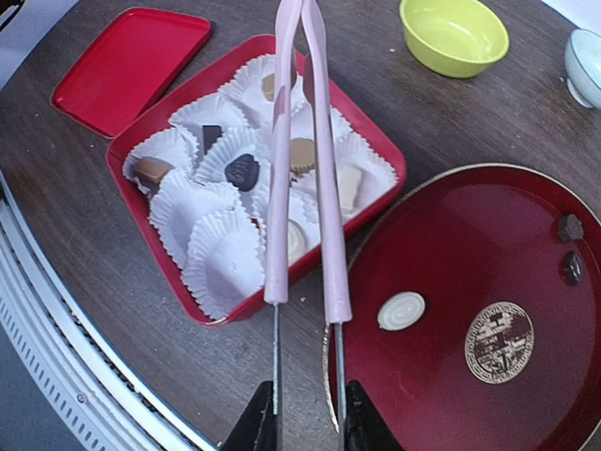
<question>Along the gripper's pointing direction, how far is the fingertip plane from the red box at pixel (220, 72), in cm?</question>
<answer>about 22.6 cm</answer>
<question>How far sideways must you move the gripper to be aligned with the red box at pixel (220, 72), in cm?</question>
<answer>left 7.9 cm</answer>
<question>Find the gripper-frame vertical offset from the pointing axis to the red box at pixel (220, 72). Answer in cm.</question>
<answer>up 10.7 cm</answer>
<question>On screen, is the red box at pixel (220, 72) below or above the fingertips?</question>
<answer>above</answer>
